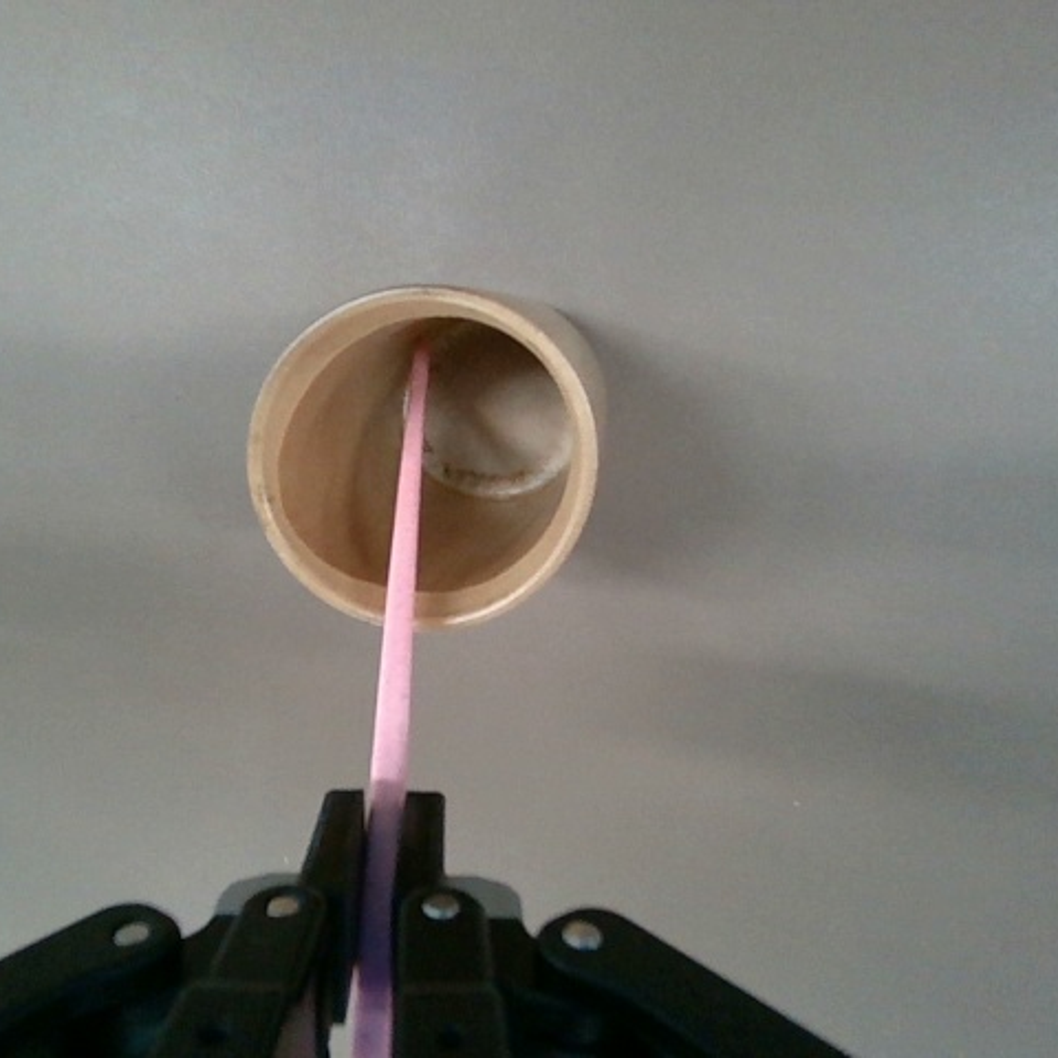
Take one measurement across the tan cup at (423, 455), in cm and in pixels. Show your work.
Physical span ~ 8.4 cm
Edges: (249, 436), (596, 475)
Span in pixels = sqrt((596 - 249)**2 + (475 - 436)**2) = 349 px
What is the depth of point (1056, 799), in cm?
30.9
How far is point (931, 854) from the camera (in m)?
0.324
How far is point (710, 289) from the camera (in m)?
0.288
